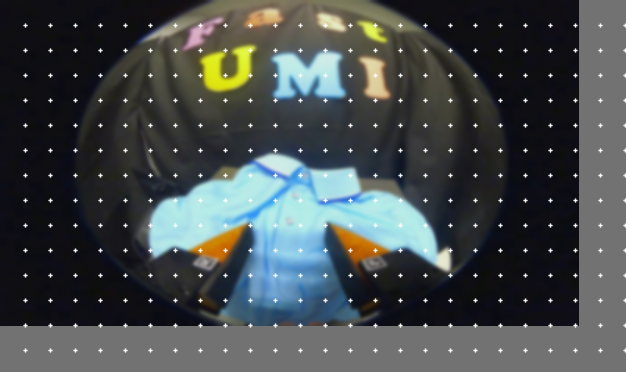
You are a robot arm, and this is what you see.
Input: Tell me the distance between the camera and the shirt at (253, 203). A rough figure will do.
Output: 15 cm.
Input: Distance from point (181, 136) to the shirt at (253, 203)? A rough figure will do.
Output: 85 cm.
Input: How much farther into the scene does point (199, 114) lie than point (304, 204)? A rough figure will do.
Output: 48 cm.
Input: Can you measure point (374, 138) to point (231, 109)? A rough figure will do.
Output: 78 cm.
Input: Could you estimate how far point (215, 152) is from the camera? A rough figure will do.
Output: 77 cm.
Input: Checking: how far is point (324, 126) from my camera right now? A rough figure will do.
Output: 69 cm.
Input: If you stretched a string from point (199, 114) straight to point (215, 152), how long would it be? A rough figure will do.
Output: 28 cm.
